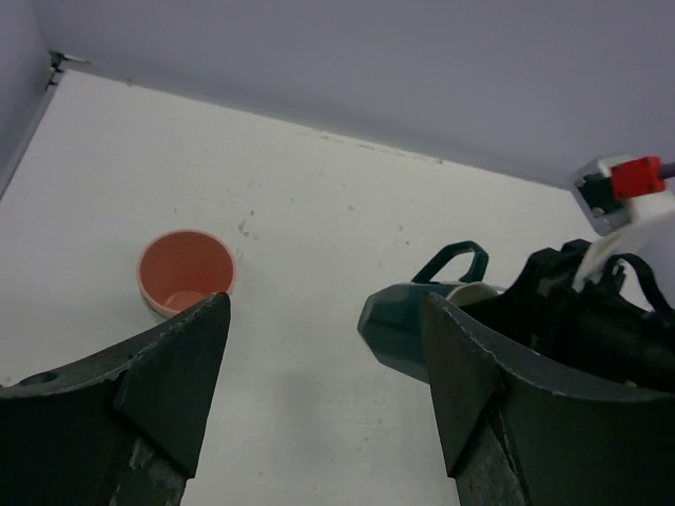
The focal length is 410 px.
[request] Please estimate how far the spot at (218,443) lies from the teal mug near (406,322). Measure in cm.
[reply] Estimated: 29.3 centimetres.
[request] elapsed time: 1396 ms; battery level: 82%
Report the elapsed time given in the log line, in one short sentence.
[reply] The elapsed time is 1396 ms.
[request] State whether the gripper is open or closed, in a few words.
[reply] It is open.
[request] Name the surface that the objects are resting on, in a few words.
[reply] A scuffed white surface
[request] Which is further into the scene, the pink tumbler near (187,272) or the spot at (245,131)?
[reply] The spot at (245,131) is the farther one.
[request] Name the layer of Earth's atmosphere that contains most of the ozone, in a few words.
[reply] The stratosphere
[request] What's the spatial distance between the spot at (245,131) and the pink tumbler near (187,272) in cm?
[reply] Roughly 32.3 centimetres in a straight line.
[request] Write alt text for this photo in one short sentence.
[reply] A robot gripper reaches over a white surface holding a pinkish-orange cup and a dark teal mug.
